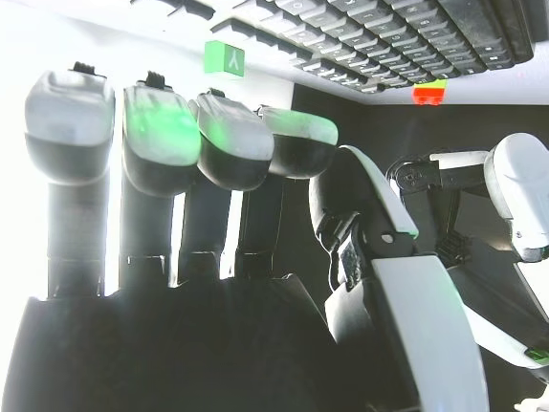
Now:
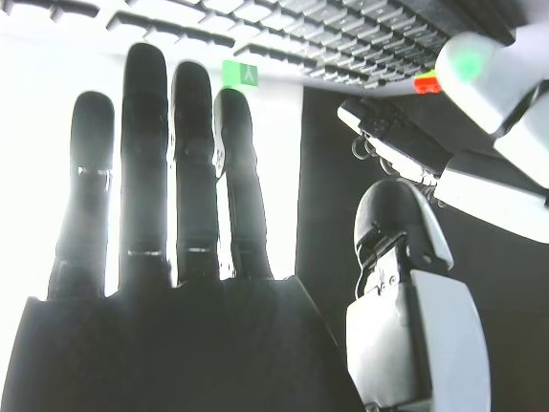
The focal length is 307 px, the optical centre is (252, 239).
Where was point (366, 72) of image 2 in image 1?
[367, 72]
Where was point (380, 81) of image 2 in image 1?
[379, 86]
